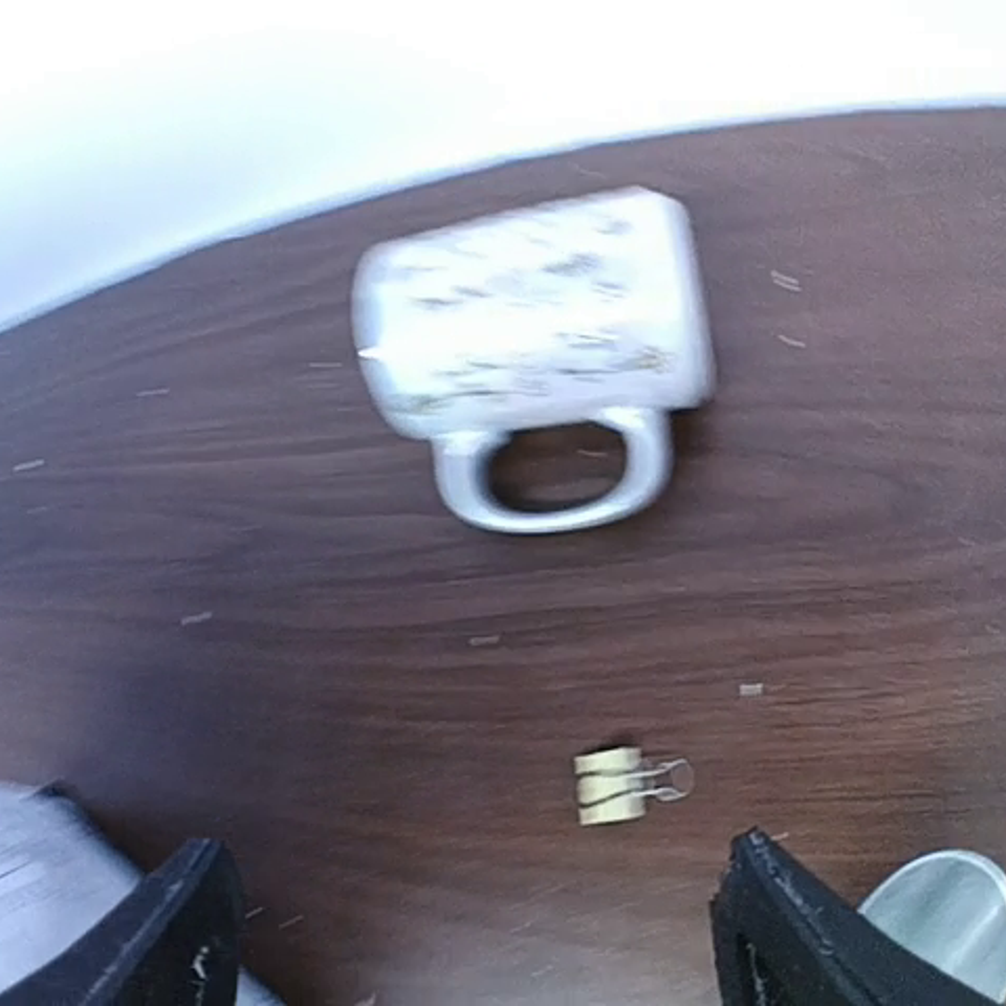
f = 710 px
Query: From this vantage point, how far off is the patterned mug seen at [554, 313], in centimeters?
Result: 24.0 centimeters.
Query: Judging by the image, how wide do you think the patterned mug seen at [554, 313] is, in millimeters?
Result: Just about 127 millimeters.
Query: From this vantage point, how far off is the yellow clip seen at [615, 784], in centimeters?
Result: I'd estimate 23.7 centimeters.
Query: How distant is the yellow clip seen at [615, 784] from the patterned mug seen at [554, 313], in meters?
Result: I'd say 0.168 meters.
